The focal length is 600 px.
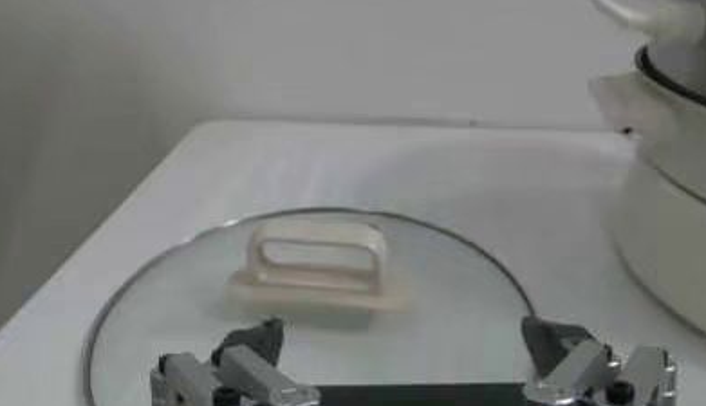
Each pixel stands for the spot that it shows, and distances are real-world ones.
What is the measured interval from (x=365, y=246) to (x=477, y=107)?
387 mm

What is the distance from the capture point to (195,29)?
2.226 ft

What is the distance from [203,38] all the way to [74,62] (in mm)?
162

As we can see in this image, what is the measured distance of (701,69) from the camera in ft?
1.07

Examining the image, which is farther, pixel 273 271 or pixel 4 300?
pixel 4 300

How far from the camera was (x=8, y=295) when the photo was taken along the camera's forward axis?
879mm

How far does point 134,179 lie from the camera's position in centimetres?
77.5

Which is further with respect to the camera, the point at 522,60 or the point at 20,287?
the point at 20,287

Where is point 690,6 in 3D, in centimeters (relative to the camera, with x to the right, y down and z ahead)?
(18.9, -11.0, 32.1)

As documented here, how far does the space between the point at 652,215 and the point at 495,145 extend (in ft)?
0.91

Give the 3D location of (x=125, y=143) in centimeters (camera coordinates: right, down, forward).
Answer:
(-28.5, -7.5, 75.3)

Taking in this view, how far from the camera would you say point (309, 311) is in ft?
1.31

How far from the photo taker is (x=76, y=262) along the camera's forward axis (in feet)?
1.50

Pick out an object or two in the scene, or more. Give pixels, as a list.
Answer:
- clear glass cover (315,304)

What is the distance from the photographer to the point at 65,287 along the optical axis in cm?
43.1

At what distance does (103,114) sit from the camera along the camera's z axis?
738 millimetres

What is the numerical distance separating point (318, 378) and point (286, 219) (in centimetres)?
18.8

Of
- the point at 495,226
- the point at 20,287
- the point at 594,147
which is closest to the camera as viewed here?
the point at 495,226
